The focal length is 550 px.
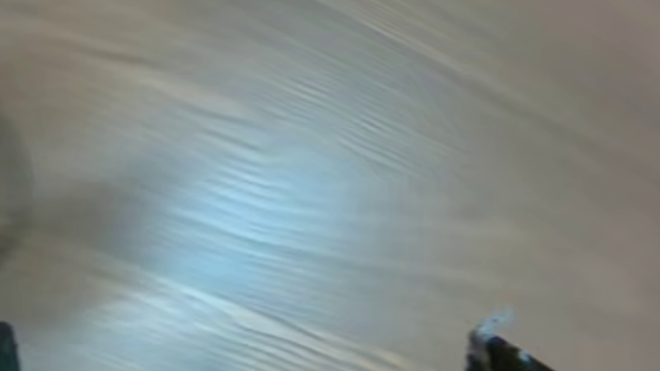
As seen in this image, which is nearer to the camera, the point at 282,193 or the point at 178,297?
the point at 178,297

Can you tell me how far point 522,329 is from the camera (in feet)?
1.436

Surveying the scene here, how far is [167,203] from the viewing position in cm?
33.5

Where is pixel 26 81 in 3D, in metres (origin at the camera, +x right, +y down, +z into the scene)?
(-0.182, -0.062, 0.303)

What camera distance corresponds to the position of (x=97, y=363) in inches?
12.38

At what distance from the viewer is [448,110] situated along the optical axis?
420 millimetres

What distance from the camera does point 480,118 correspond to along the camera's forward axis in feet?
1.412

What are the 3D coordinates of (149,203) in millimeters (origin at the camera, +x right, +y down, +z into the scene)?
(-113, 11, 330)

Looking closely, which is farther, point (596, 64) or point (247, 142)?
point (596, 64)

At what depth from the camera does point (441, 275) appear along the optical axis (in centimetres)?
41.2

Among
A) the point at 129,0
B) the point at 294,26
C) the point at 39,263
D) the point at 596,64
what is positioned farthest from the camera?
the point at 596,64

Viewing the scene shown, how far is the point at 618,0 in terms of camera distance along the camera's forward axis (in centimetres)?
49.2

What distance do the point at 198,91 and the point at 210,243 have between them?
0.322ft

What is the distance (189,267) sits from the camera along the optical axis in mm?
339

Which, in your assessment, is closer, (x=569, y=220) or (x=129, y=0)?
(x=129, y=0)

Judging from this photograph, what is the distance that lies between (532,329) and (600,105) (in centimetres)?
19.0

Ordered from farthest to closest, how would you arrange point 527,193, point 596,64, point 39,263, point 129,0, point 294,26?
1. point 596,64
2. point 527,193
3. point 294,26
4. point 129,0
5. point 39,263

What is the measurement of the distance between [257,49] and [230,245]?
0.131 m

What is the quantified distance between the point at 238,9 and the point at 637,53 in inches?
13.63

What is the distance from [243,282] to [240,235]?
0.030m

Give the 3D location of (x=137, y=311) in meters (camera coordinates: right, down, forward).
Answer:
(-0.118, 0.077, 0.325)

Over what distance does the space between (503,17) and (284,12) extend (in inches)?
7.12

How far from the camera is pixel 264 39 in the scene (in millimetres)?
364
